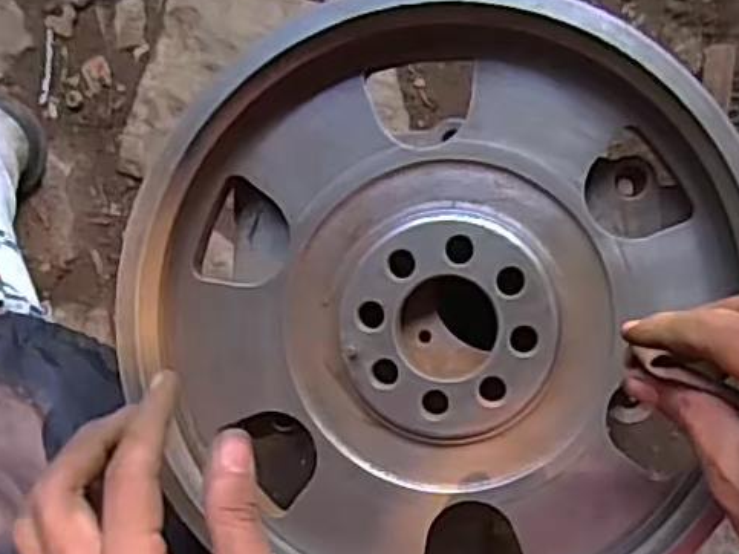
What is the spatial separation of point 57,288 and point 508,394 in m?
0.490

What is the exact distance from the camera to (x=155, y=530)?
323 millimetres

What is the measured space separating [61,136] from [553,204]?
19.81 inches

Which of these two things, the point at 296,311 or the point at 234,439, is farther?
the point at 296,311

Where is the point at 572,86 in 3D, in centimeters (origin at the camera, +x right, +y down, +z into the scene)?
(9.7, -8.8, 42.2)

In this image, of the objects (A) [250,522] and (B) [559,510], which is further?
(B) [559,510]

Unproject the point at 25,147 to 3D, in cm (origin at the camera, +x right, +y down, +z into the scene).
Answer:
(-27.3, -9.8, 74.5)

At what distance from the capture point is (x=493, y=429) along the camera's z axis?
426mm

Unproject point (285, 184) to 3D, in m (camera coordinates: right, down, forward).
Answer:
(-0.040, -0.043, 0.444)

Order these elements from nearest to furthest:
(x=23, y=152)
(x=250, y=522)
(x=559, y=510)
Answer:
(x=250, y=522) → (x=559, y=510) → (x=23, y=152)

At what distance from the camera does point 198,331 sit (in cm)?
45.2

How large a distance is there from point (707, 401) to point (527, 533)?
0.141 meters

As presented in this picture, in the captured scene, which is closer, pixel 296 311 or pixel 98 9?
pixel 296 311

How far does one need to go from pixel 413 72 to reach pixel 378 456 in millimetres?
390

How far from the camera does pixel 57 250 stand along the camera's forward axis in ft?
2.567

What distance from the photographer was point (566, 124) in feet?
1.389

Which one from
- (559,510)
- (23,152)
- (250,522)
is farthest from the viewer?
(23,152)

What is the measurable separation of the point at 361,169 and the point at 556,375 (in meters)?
0.140

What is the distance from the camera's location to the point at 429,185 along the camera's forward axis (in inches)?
17.27

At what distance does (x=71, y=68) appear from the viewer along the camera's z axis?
31.31 inches

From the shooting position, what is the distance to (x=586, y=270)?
16.65 inches

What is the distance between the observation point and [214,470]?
336 millimetres

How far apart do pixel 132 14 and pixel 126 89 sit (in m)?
0.062
